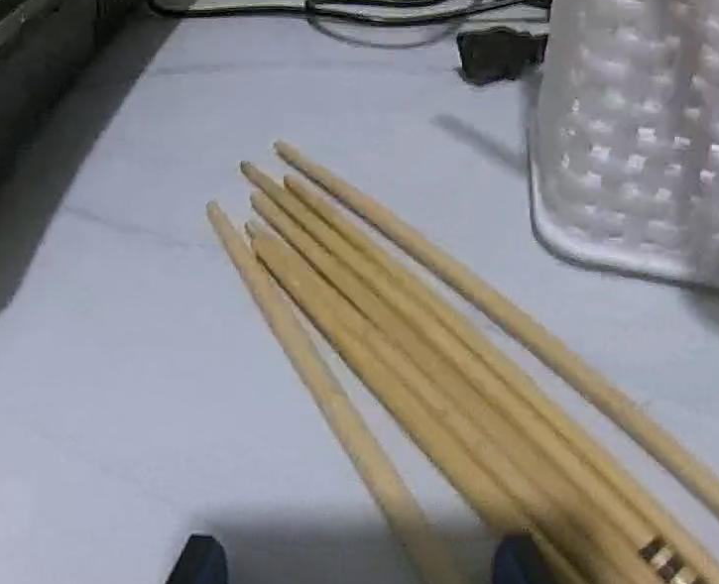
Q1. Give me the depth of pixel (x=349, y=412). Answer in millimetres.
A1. 146 millimetres.

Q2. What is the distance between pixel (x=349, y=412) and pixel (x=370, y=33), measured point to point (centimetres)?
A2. 25.0 centimetres.

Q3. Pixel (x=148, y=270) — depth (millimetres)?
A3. 189 millimetres.

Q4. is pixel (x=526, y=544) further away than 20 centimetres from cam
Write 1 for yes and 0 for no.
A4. 0

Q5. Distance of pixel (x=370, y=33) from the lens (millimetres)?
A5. 323 millimetres.

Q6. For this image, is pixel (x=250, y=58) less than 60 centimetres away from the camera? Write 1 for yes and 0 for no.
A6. 1

